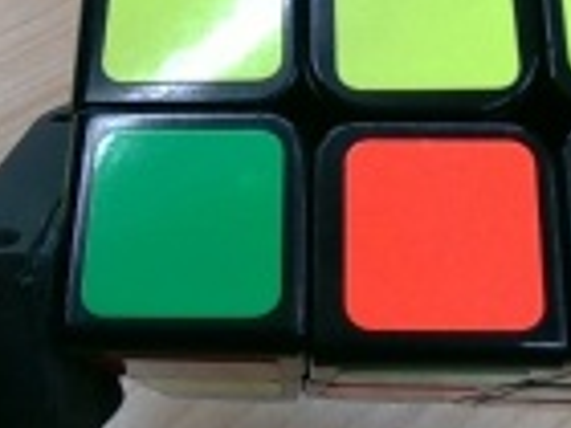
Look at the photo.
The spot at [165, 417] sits 6.2 in from the camera.
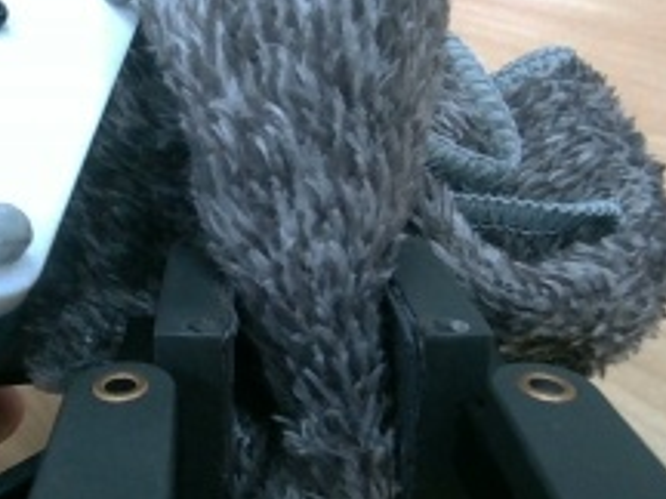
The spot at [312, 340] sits 3.2 in from the camera.
